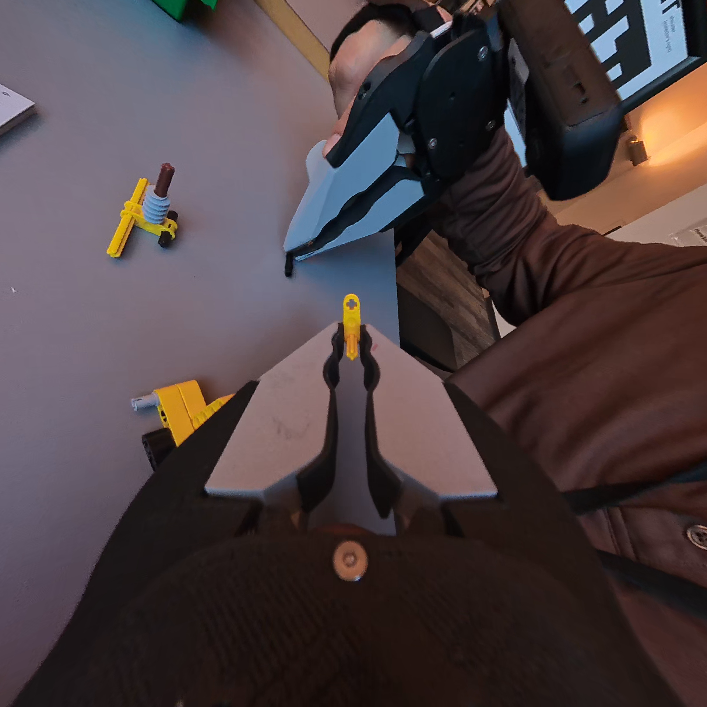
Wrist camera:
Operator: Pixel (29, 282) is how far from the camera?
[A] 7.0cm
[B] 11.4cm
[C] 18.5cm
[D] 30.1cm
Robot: B
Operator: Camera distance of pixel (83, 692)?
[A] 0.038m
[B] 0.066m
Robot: A
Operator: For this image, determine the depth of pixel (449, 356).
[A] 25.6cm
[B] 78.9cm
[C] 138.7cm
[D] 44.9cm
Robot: D
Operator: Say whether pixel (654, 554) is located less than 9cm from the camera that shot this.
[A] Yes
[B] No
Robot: B
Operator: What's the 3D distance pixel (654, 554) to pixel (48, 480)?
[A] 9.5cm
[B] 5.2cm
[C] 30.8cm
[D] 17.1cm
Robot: C
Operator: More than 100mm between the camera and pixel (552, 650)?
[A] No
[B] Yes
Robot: A
